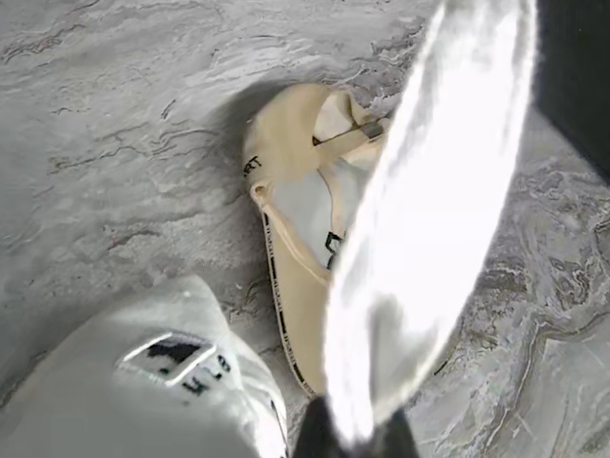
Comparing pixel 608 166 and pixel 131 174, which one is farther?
pixel 608 166

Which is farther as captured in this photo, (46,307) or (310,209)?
(310,209)

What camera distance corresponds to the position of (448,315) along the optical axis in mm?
79

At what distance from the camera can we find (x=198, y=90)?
22.70 inches

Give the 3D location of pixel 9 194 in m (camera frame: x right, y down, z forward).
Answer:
(-0.224, -0.030, 0.494)

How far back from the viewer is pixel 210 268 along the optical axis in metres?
0.516

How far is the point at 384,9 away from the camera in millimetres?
692

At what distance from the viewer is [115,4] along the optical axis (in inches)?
23.10

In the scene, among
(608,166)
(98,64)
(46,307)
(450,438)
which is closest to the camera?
(46,307)

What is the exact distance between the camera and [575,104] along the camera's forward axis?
64.9cm

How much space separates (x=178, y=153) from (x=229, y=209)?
0.066m

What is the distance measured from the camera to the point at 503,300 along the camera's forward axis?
1.909 ft

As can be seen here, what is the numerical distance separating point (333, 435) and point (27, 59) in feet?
1.764

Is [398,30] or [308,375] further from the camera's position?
[398,30]

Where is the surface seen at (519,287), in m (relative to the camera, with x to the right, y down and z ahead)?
(0.208, 0.049, 0.592)

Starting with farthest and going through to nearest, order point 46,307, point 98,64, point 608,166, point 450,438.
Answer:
1. point 608,166
2. point 98,64
3. point 450,438
4. point 46,307

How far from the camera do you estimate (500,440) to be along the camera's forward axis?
1.737ft

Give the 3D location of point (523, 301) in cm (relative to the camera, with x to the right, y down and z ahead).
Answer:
(20.8, 6.1, 58.7)

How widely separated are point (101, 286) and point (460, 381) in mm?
298

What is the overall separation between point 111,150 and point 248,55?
16.5cm

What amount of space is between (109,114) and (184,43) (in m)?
0.104

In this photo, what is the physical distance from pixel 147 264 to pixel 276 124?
148 millimetres

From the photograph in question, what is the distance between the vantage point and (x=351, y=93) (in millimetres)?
626
